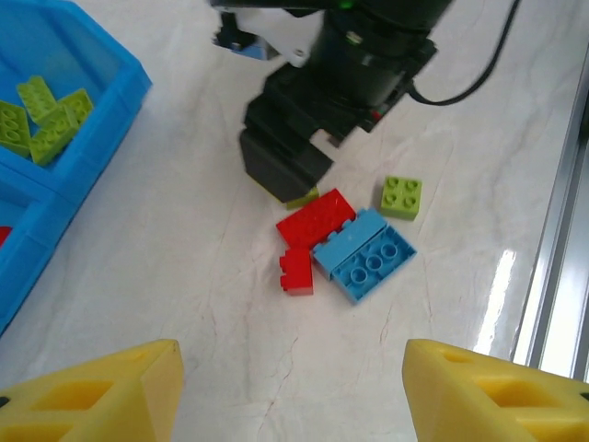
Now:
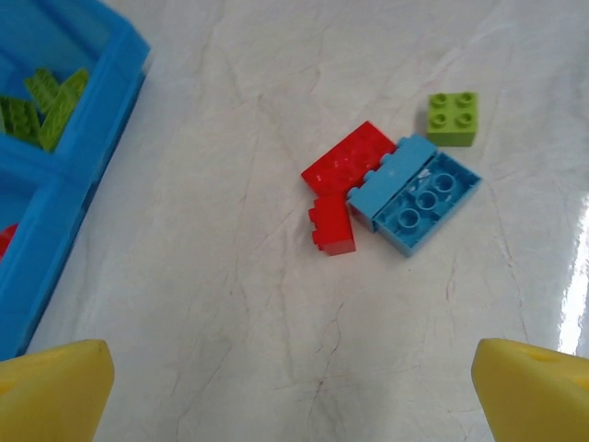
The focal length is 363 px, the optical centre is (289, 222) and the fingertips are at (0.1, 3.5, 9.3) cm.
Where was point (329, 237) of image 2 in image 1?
[294, 282]
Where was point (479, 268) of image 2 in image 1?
[407, 320]
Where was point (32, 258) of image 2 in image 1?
[18, 266]
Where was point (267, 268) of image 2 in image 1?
[236, 300]
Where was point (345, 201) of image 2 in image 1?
[310, 254]
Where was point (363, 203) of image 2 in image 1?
[324, 258]
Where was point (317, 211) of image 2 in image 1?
[287, 259]
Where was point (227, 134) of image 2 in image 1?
[213, 176]
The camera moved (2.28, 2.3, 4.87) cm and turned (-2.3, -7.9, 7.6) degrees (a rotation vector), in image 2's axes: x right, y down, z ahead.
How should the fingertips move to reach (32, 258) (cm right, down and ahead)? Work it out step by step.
In image 1: (18, 266)
Lens distortion: small
With the camera's turn undone = (18, 266) rotated by (2.3, 7.9, -7.6) degrees = (96, 277)
Disparity in x = 96 - 32 = 64 px
Pixels from centre = 96 - 289 = -193 px
Depth = (focal length * move right - pixels from centre * move ahead) / disparity = (363 * 2.28 - (-193) * 4.87) / 64 = (827.64 - (-939.91)) / 64 = 1767.55 / 64 = 27.6 cm
Right of the camera ≈ -19.8 cm
Down from the camera ≈ 2.8 cm
From the fingertips = (right, down, depth) - fingertips = (-19.8, 2.8, 27.6) - (0.1, 3.5, 9.3) = (-19.9, -0.7, 18.3) cm
Between the fingers? no
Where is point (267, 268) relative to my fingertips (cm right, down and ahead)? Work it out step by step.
In image 1: (236, 300)
Lens distortion: small
With the camera's turn undone = (236, 300) rotated by (2.3, 7.9, -7.6) degrees = (296, 287)
Disparity in x = 296 - 267 = 29 px
Pixels from centre = 296 - 289 = 7 px
Depth = (focal length * move right - pixels from centre * move ahead) / disparity = (363 * 2.28 - 7 * 4.87) / 29 = (827.64 - 34.09) / 29 = 793.55 / 29 = 27.4 cm
Right of the camera = (x - centre x) * depth / focal length = (267 - 289) * 27.4 / 363 = -1.7 cm
Down from the camera = (y - centre y) * depth / focal length = (268 - 222) * 27.4 / 363 = 3.5 cm
From the fingertips = (right, down, depth) - fingertips = (-1.7, 3.5, 27.4) - (0.1, 3.5, 9.3) = (-1.8, 0.0, 18.1) cm
Between the fingers? no
